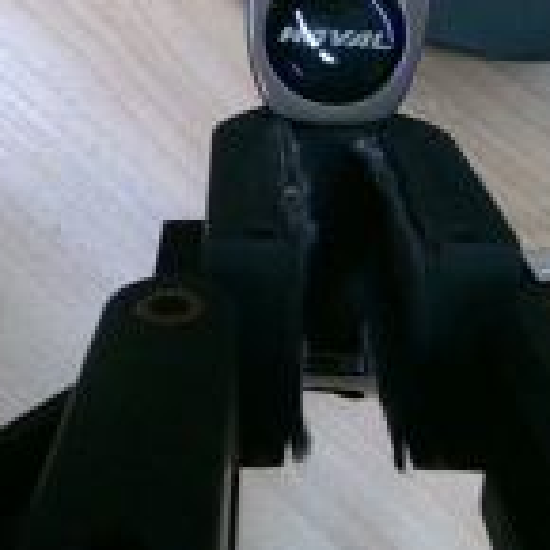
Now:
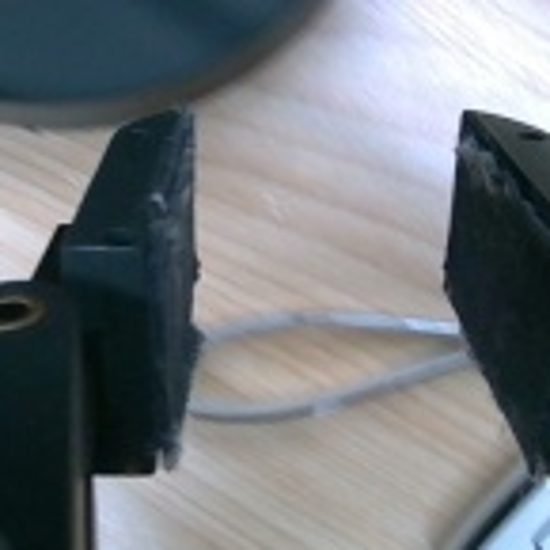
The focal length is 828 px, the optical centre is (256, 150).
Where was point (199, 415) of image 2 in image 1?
hidden
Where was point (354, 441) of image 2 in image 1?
out of view
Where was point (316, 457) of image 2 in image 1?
out of view
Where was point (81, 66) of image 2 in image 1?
out of view
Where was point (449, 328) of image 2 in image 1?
out of view
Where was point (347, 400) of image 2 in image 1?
out of view
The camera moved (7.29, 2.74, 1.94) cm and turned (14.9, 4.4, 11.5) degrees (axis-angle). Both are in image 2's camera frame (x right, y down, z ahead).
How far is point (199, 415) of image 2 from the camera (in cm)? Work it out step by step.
Match in image 1: hidden, so can't triangulate
Depth ≈ 18.2 cm
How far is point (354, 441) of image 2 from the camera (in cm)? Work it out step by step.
Match in image 1: out of view, so can't triangulate
Depth ≈ 18.2 cm
